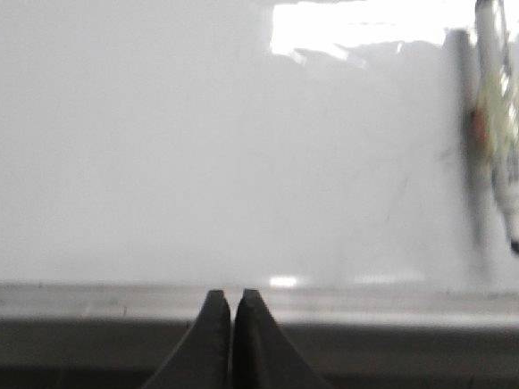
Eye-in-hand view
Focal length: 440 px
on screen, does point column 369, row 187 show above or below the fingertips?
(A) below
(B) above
B
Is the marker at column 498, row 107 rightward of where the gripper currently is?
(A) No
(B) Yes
B
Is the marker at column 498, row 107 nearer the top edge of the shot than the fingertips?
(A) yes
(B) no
A
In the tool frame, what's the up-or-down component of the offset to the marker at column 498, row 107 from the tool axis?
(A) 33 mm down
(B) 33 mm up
B
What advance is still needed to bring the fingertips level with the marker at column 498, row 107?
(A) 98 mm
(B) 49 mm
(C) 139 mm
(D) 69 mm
C
